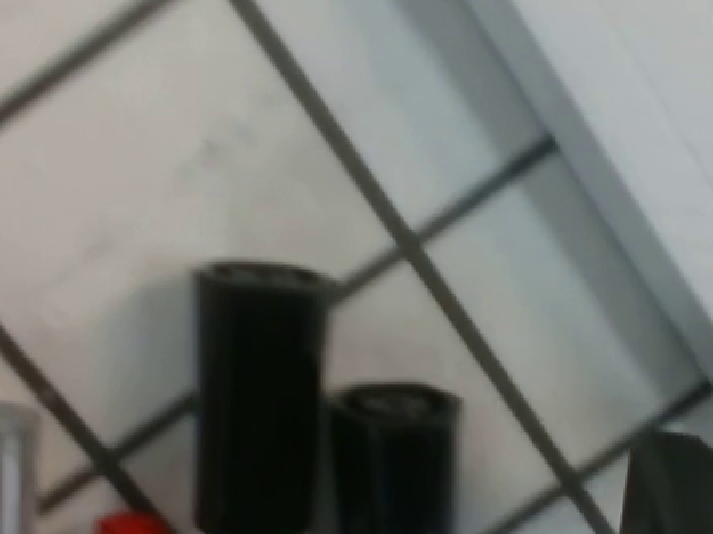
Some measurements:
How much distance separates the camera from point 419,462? I'd say 10.7 centimeters.
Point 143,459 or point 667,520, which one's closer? Point 667,520 is closer to the camera.
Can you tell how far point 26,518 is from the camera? 11.3 centimeters from the camera.
